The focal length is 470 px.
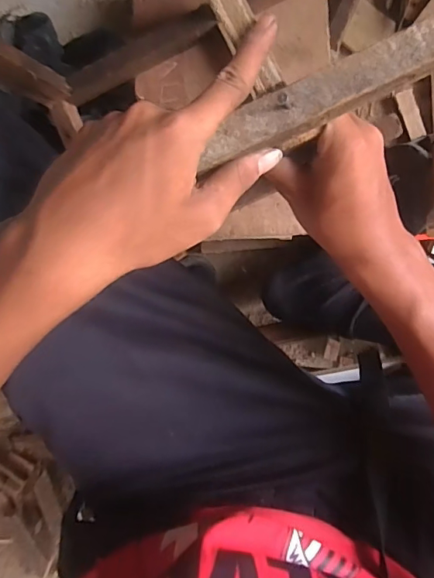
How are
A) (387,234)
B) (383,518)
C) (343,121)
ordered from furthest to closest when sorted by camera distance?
(383,518)
(387,234)
(343,121)

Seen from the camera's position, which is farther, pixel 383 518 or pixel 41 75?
pixel 41 75

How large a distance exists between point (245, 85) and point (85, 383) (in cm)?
26.3

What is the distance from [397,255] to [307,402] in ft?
0.540

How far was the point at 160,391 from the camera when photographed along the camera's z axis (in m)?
0.404

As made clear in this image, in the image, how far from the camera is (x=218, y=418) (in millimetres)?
414

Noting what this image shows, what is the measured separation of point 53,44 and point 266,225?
400 millimetres

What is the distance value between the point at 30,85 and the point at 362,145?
0.351 metres

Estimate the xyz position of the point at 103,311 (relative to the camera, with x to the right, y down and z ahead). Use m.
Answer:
(-0.087, 0.014, 0.379)

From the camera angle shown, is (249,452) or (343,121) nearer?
(343,121)

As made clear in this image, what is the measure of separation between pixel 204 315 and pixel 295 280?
0.689 ft

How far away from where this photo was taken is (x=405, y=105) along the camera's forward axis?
63.7cm

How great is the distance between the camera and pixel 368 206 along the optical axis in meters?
0.288

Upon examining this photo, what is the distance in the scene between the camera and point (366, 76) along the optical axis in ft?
0.750

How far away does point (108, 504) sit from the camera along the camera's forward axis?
0.451 m

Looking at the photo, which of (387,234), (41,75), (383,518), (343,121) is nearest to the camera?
(343,121)

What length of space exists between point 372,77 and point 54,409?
34.6 centimetres

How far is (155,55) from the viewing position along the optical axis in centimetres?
48.9

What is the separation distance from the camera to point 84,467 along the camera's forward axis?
0.438 meters

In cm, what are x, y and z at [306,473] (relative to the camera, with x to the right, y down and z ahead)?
(7.6, 14.8, 40.6)

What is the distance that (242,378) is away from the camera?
1.362 ft

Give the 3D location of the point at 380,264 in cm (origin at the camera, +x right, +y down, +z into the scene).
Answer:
(11.0, -1.8, 30.2)
